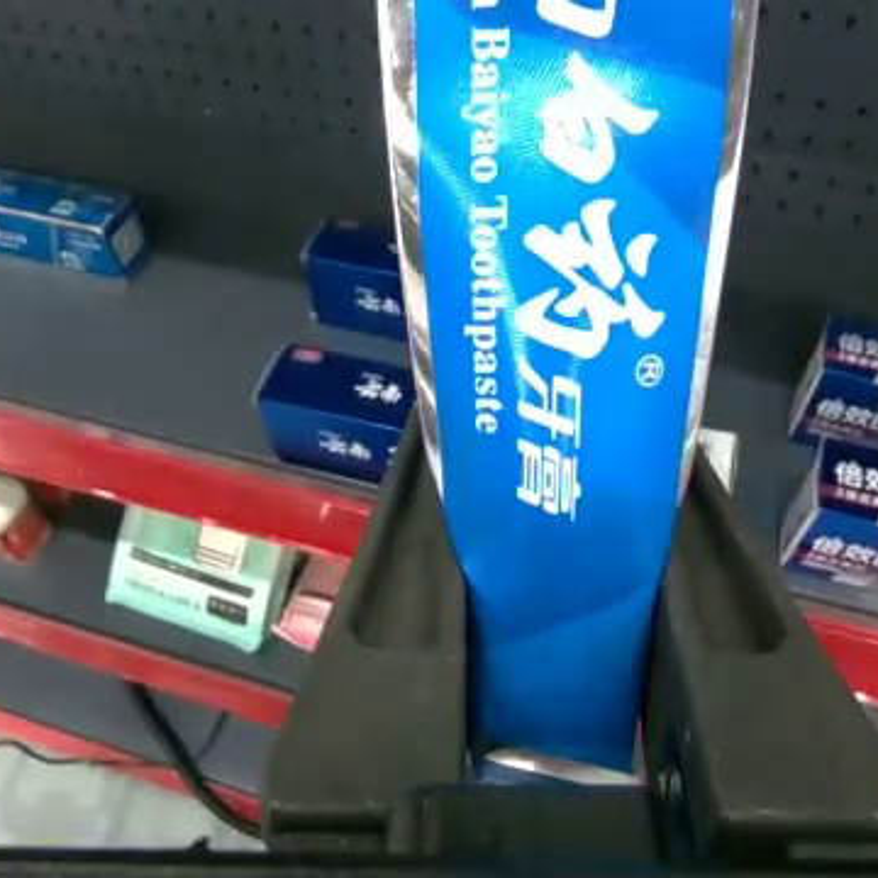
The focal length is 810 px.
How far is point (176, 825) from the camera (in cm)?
119.9
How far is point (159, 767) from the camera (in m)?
1.146
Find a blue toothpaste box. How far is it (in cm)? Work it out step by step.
Position in the image: (347, 254)
Opposite edges: (345, 220), (359, 329)
Span in pixels = √((359 − 345)² + (329 − 220)²) = 110 px
Actual span ≈ 6.4 cm
Distance = focal length × actual span / span in pixels = 810 × 6.4 / 110 = 47.1 cm
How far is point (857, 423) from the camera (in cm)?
41.2
